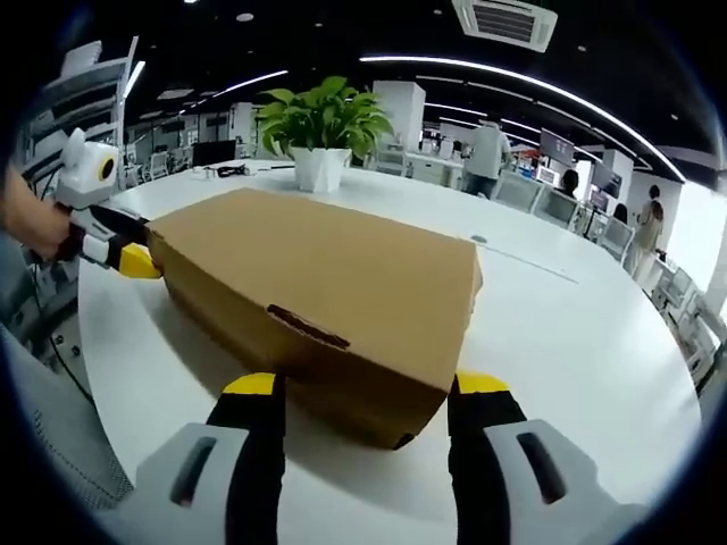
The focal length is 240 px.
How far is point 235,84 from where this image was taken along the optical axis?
4.010 m

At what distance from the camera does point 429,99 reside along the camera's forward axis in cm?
494.1

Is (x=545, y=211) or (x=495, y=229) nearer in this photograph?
(x=495, y=229)

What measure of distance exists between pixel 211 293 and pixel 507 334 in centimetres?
27.7

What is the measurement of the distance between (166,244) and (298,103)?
54.3 centimetres

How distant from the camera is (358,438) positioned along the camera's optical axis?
130 millimetres

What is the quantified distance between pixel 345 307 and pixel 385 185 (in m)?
0.784

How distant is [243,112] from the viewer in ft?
17.161

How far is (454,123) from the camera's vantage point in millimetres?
5160

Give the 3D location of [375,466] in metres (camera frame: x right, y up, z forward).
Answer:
(0.007, -0.125, 0.113)

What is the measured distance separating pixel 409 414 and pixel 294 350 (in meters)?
0.058

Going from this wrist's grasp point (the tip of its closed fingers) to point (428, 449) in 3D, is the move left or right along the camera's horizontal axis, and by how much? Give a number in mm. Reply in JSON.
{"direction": "right", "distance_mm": 32}

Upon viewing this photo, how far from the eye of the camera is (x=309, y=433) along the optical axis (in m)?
0.129

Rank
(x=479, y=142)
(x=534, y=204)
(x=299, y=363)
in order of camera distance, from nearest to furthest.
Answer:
(x=299, y=363) → (x=534, y=204) → (x=479, y=142)

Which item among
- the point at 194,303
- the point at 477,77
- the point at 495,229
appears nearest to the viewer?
the point at 194,303

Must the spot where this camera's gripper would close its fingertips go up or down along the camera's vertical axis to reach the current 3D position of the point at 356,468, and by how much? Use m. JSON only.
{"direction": "down", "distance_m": 0.069}

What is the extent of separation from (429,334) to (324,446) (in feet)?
0.349

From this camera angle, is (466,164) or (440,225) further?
(466,164)

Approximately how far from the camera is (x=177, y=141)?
422.8cm

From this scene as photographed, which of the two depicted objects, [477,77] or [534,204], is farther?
[477,77]

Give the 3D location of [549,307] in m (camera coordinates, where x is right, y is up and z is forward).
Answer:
(0.274, -0.057, 0.275)

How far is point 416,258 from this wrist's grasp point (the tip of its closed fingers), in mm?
68

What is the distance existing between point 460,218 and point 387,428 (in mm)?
567

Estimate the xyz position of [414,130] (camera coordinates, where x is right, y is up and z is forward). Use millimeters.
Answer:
(1133, 3189, 4768)

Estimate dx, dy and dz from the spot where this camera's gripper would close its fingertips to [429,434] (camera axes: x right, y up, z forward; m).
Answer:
(0.034, -0.061, 0.007)

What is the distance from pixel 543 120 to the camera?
3.628 metres

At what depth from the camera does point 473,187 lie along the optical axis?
2.373 m
